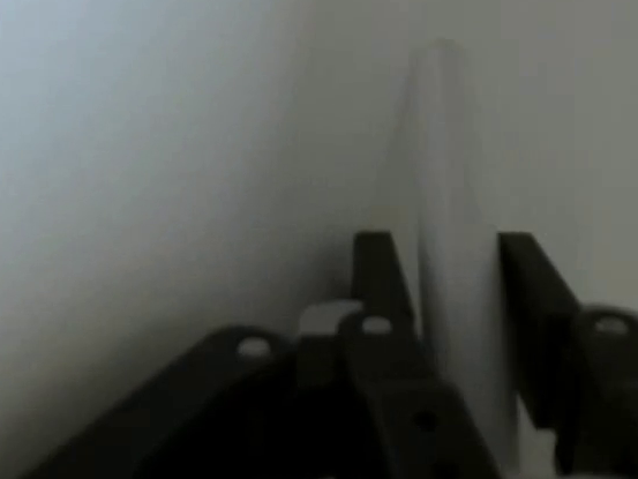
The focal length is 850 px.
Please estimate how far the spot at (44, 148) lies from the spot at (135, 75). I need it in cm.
2.2 cm.
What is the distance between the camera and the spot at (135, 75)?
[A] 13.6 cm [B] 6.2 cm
[A]
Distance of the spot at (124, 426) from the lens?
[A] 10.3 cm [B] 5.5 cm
[A]
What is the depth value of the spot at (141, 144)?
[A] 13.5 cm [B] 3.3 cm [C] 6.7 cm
[A]
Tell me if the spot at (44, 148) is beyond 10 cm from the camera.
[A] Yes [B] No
[A]
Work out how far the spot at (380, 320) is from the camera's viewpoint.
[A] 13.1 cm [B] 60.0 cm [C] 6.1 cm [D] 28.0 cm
[A]
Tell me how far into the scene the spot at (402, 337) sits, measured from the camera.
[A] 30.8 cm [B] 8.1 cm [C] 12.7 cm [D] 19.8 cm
[C]
